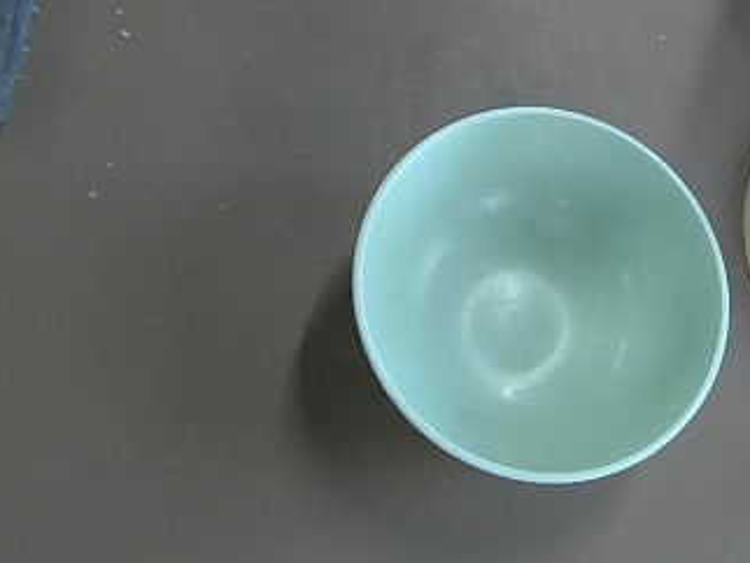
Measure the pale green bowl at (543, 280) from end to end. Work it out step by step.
True size ~ 13.3 cm
Edge pixels: (404, 158), (678, 431)
Size in pixels = sqrt((678 - 404)**2 + (431 - 158)**2) = 387 px
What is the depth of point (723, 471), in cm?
42.5
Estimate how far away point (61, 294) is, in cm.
38.7
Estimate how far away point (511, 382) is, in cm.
40.5
